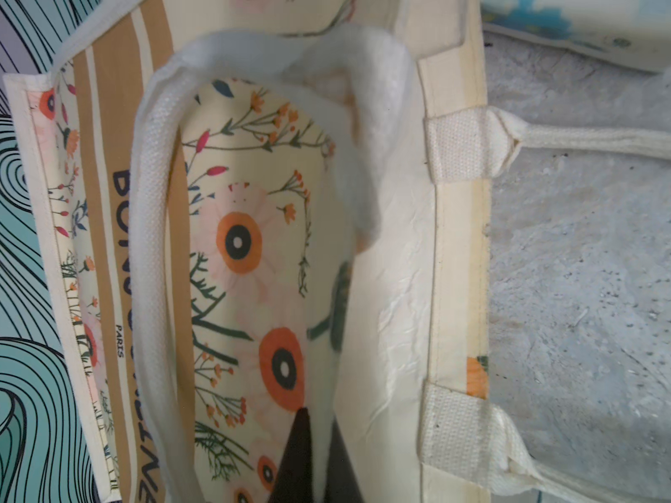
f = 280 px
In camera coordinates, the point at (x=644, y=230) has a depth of 165 millimetres.
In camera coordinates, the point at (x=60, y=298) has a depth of 245 millimetres.
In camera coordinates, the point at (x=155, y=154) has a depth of 125 millimetres.
